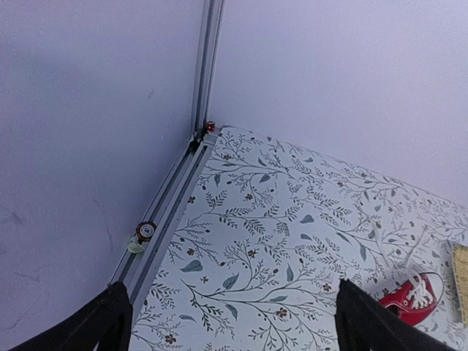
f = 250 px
Calculate the tool-frame translation, excluding approach, that aligns the gripper with the red shoe at pixel (413,301). Roughly is fine. Answer: right 12 inches and down 9 inches
From the fingertips, how far forward (along the gripper axis) is the red shoe at pixel (413,301)? Roughly is fine. Answer: 5 inches
